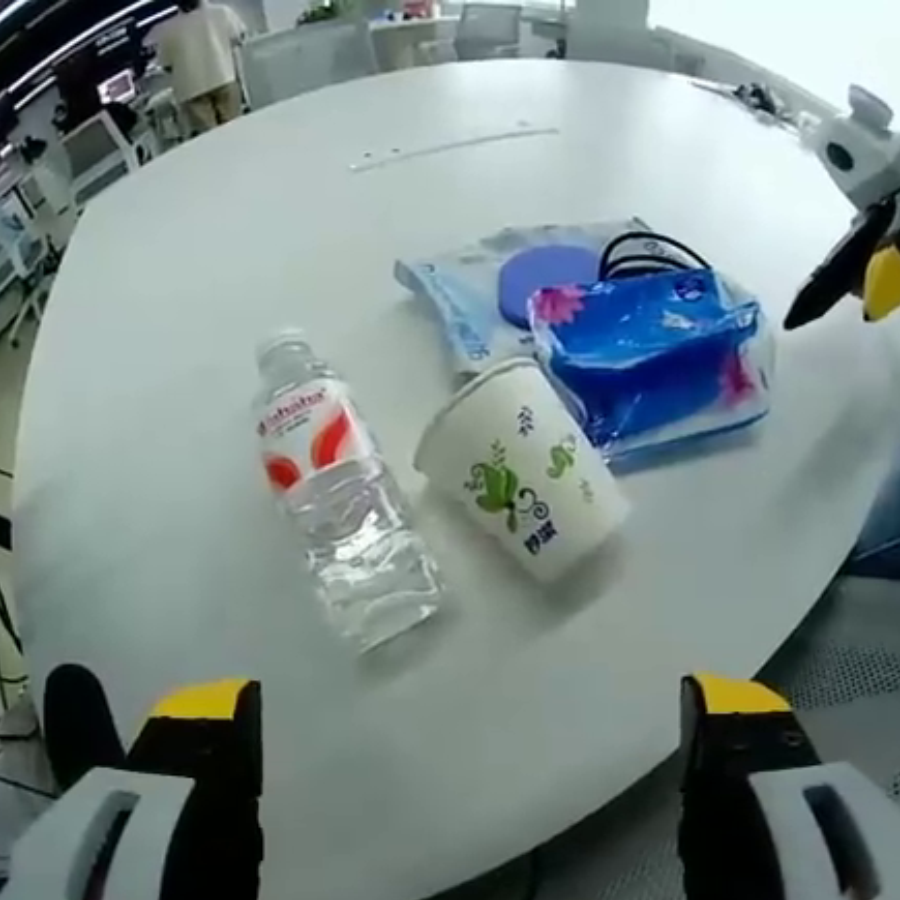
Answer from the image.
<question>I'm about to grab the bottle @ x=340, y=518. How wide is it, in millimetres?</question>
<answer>Around 48 mm, I'd say.</answer>
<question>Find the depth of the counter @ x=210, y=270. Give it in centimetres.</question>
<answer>Looks like 32.0 cm.</answer>
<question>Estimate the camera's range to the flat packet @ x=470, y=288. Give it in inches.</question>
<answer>10.6 in or so.</answer>
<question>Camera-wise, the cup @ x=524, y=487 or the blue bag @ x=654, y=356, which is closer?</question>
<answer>It looks like the cup is nearer.</answer>
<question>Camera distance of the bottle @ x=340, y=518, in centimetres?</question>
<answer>About 17.3 cm.</answer>
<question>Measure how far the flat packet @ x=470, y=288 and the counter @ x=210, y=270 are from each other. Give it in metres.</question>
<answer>That's roughly 0.262 m.</answer>
